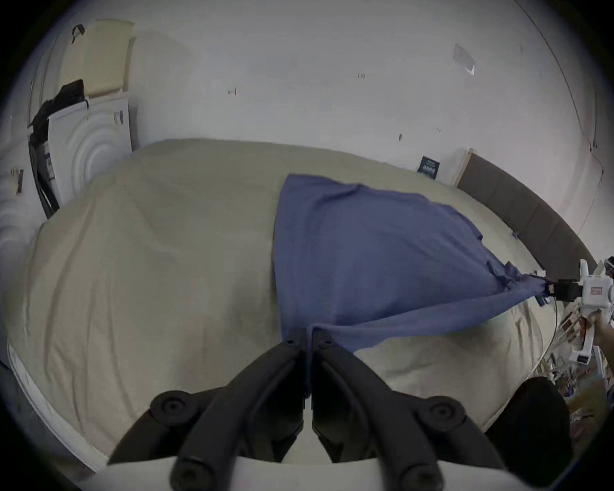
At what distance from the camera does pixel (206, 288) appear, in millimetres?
~204 mm
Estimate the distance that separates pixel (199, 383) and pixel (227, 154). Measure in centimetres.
~68.5 cm
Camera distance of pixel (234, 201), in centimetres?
~35.3 cm
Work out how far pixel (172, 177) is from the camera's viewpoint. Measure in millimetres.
~410 mm
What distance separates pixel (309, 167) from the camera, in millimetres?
~601 mm
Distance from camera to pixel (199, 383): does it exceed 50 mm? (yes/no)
Yes
